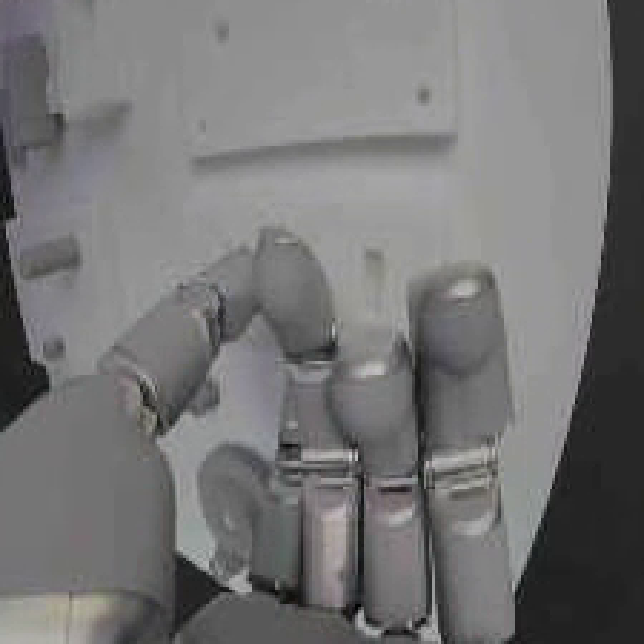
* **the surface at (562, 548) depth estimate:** 0.140 m
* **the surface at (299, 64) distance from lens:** 0.134 m
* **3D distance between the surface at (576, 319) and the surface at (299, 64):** 0.119 m
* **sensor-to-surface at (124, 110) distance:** 0.179 m
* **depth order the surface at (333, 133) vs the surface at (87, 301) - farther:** The surface at (87, 301)
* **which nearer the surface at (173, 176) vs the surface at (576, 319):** The surface at (576, 319)
